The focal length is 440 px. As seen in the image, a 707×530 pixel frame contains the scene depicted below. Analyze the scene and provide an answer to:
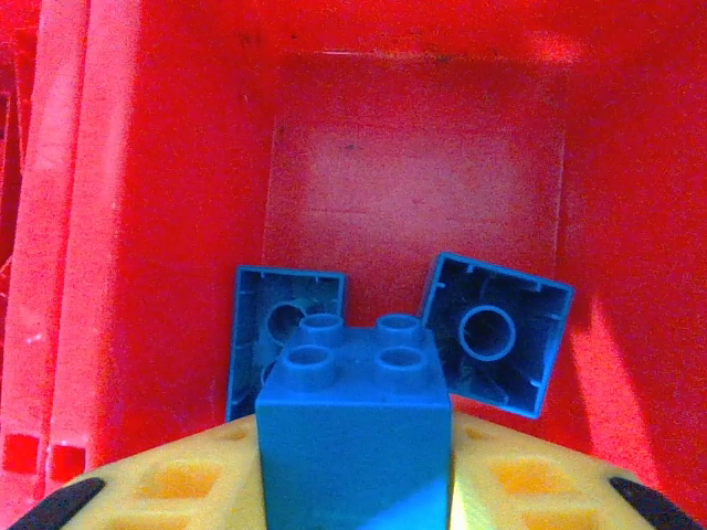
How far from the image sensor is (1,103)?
5.58 inches

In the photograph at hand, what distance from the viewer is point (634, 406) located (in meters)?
0.093

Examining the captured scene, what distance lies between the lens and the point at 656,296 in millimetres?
90

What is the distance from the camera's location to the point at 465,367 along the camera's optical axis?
114 mm

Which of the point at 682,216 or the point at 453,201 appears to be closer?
the point at 682,216

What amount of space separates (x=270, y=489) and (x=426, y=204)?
10.2 cm

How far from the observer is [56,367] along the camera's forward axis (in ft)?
0.249

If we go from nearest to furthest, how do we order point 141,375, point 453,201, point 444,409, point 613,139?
point 444,409 < point 141,375 < point 613,139 < point 453,201

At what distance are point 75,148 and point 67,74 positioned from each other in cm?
1.3

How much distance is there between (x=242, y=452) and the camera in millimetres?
72

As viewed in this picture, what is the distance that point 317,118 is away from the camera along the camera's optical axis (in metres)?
0.149

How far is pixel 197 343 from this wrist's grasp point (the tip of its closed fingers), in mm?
46

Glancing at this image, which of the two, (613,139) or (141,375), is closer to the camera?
(141,375)

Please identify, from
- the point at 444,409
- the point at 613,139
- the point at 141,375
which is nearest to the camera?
the point at 444,409

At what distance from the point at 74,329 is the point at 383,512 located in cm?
6.1

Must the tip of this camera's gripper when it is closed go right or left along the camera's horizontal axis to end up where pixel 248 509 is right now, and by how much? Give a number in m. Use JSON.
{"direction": "left", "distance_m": 0.017}

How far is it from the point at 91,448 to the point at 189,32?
0.276ft

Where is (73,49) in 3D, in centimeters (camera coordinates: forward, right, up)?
(7.7, -5.0, 4.0)

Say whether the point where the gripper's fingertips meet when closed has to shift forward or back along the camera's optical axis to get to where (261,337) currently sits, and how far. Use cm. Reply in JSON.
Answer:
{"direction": "forward", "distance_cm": 3.9}

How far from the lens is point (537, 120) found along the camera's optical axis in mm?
142

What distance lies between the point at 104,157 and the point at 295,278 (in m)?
0.066

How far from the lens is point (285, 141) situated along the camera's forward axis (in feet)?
0.492

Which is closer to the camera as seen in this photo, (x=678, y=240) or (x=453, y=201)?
(x=678, y=240)

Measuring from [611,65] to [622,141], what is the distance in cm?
2.5

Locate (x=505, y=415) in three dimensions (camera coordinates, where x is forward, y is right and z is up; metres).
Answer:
(0.137, 0.048, -0.046)

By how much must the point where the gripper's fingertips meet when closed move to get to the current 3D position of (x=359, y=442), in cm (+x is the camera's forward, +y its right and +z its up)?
(-2.6, 0.0, 0.8)

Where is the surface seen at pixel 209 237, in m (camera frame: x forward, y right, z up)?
(0.110, -0.037, 0.008)
